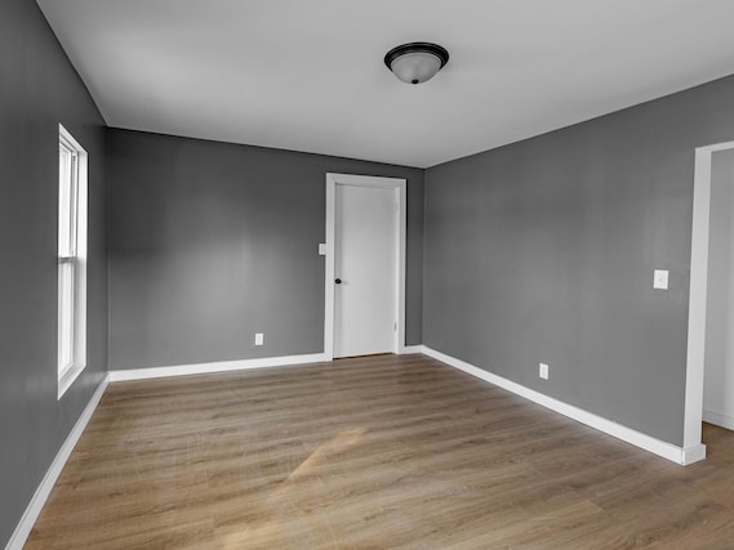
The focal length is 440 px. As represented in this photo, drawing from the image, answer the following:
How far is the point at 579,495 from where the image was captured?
7.80 ft

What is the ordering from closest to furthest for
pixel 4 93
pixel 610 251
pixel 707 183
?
pixel 4 93, pixel 707 183, pixel 610 251

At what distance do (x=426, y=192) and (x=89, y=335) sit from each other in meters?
3.89

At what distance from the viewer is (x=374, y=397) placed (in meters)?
3.96

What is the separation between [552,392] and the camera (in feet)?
12.2

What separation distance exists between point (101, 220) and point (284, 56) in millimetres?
2381

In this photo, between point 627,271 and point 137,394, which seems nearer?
point 627,271

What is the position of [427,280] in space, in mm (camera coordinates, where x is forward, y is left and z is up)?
(5583, -767, -66)

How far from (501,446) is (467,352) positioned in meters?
1.86

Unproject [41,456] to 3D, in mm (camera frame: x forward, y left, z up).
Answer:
(2257, 1606, -900)

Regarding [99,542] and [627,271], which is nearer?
[99,542]

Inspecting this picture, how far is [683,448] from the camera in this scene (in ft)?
8.95

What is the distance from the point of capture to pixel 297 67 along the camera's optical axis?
8.73 feet

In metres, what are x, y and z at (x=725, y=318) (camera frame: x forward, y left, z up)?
(3.35, -2.77, -0.34)

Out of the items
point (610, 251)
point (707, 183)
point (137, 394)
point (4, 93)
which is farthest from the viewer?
point (137, 394)

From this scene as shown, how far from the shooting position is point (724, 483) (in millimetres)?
2488

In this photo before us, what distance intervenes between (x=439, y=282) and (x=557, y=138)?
2.20m

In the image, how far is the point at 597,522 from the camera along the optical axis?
214cm

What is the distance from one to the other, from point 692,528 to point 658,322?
127 cm

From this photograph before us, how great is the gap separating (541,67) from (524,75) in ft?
0.42

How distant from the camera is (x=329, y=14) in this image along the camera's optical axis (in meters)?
2.06

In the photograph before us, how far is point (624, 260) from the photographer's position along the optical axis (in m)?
3.11

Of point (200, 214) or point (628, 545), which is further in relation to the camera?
point (200, 214)
